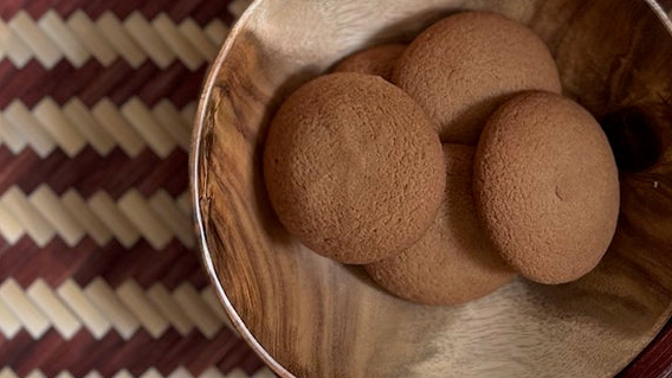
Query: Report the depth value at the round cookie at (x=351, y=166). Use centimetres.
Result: Approximately 50.2 centimetres
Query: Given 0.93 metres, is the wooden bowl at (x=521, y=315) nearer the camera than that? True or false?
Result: True
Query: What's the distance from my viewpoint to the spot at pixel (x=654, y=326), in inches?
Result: Approximately 20.2 inches
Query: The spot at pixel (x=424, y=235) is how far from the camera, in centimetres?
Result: Approximately 51.5 centimetres
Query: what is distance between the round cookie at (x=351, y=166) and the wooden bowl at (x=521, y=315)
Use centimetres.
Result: Approximately 6.8 centimetres
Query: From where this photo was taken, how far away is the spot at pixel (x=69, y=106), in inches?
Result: Approximately 21.7 inches
